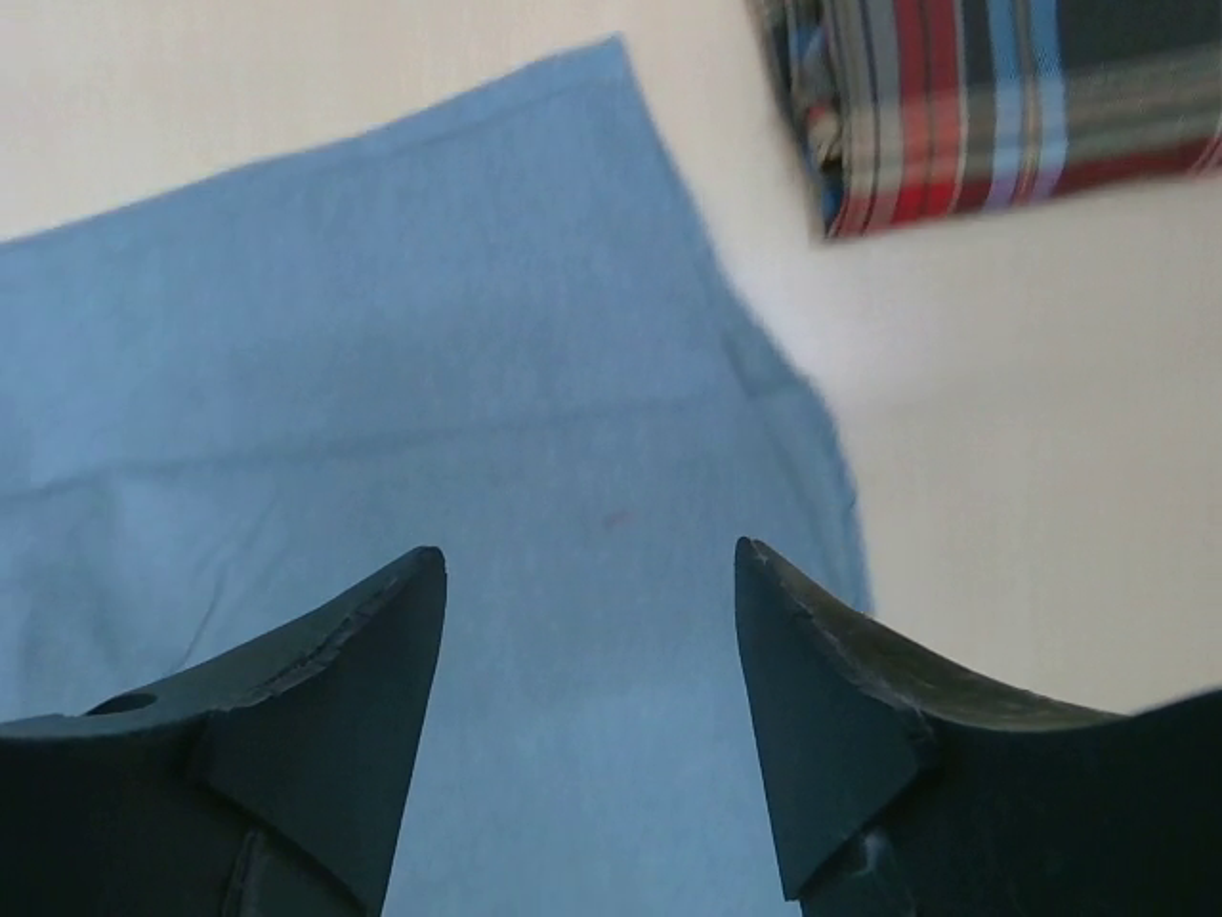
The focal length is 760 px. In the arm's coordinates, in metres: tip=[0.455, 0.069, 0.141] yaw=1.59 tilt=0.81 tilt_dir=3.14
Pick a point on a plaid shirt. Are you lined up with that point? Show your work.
Plaid shirt: pixel (930, 109)
Spot straight below the gripper: (594, 500)
Offset right in the picture ≈ 0.098 m
Offset up in the picture ≈ 0.114 m
Picture right, in the arm's axes = (cos(yaw), sin(yaw)) = (cos(1.59), sin(1.59)) = (-0.019, 1.000)
Picture up, in the arm's axes = (-sin(yaw), cos(yaw)) = (-1.000, -0.019)
Move = offset right · picture right + offset up · picture up = 0.098 · (-0.019, 1.000) + 0.114 · (-1.000, -0.019) = (-0.116, 0.096) m
Goal = tip + move = (0.455, 0.069) + (-0.116, 0.096) = (0.339, 0.165) m
Distance to move = √((-0.116)² + 0.096²) = 0.151 m
Lined up (within 0.02 m)? 0.151 ≥ 0.02, so no
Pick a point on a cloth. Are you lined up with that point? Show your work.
Cloth: pixel (455, 329)
Spot straight below the gripper: (594, 500)
Offset right in the picture ≈ -0.045 m
Offset up in the picture ≈ 0.057 m
Picture right, in the arm's axes = (cos(yaw), sin(yaw)) = (cos(1.59), sin(1.59)) = (-0.019, 1.000)
Picture up, in the arm's axes = (-sin(yaw), cos(yaw)) = (-1.000, -0.019)
Move = offset right · picture right + offset up · picture up = -0.045 · (-0.019, 1.000) + 0.057 · (-1.000, -0.019) = (-0.056, -0.046) m
Goal = tip + move = (0.455, 0.069) + (-0.056, -0.046) = (0.399, 0.023) m
Distance to move = √((-0.056)² + (-0.046)²) = 0.072 m
Lined up (within 0.02 m)? 0.072 ≥ 0.02, so no
